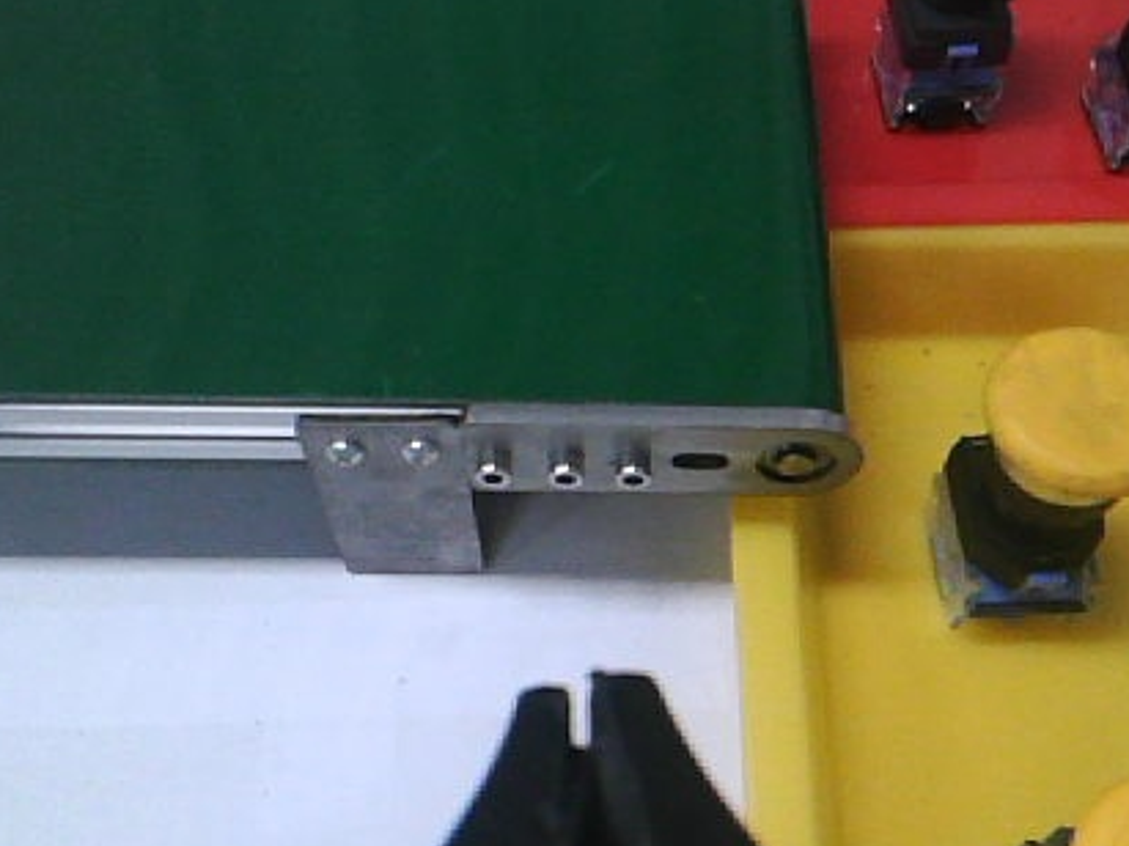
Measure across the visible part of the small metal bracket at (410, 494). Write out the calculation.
Actual size ≈ 3.3 cm
Opposite edges: (320, 494), (471, 494)
Size in the image = 471 - 320 = 151 px
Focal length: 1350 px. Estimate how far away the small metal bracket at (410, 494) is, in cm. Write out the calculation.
Distance from the camera = focal length · actual size / size in the image = 1350 · 3.3 / 151 = 29.5 cm
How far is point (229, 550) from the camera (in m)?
0.334
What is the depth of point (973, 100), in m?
0.389
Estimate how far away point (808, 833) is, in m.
0.267
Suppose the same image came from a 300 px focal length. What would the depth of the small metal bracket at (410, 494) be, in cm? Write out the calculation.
Distance from the camera = focal length · actual size / size in the image = 300 · 3.3 / 151 = 6.6 cm
